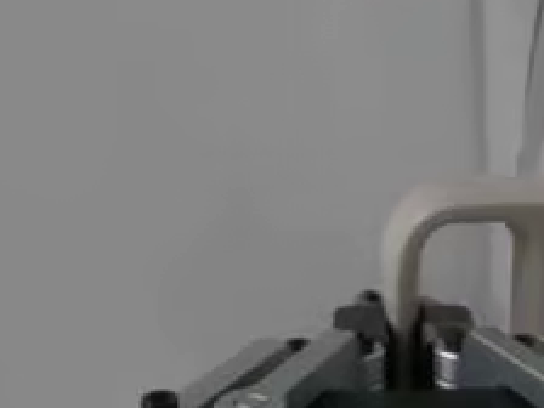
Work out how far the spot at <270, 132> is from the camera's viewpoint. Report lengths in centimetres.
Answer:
64.8
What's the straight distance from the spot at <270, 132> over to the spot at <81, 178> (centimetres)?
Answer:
15.6
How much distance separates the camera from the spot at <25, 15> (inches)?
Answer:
24.8
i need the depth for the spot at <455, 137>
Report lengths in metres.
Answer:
0.644
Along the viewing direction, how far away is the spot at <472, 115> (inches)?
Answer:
25.1
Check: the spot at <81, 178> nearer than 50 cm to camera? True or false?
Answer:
False
